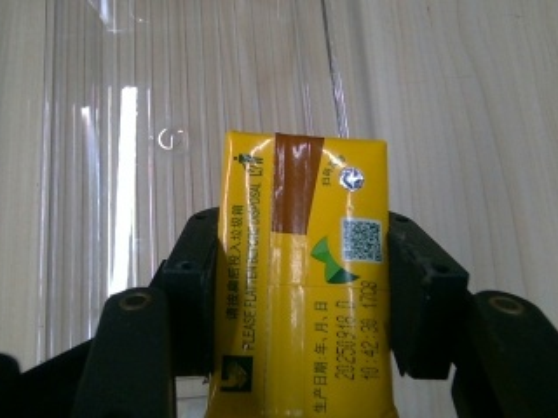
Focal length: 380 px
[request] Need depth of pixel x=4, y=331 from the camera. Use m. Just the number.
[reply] 0.191
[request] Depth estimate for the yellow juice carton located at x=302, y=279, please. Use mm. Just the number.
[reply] 73
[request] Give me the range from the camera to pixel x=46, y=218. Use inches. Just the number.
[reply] 8.0
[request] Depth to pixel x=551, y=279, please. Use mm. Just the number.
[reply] 205
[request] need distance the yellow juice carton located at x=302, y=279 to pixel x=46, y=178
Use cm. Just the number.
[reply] 19.3
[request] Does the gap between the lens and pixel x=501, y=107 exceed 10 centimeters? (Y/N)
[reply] Y
